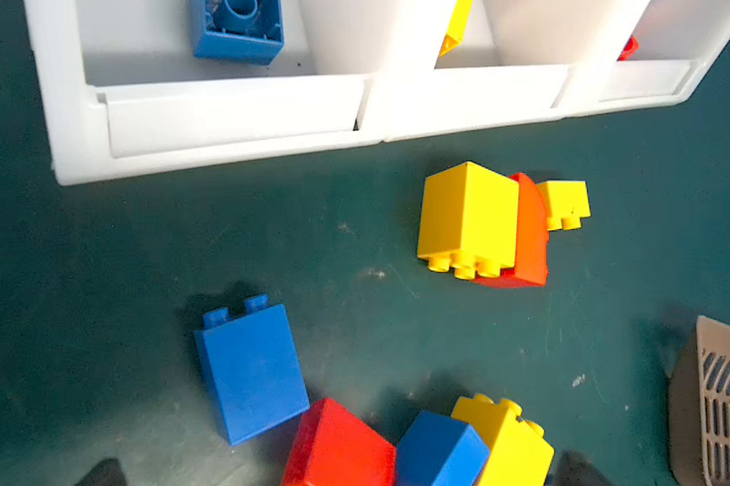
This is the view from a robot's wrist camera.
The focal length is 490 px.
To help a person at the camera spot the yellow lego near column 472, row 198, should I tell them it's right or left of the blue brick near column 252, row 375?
right

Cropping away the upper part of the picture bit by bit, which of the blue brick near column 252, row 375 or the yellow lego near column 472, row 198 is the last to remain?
the blue brick

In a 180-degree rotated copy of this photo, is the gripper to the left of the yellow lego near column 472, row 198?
no

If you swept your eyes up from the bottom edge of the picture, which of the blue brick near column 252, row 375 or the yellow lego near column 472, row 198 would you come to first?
the blue brick

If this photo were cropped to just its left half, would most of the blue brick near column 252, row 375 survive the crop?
yes

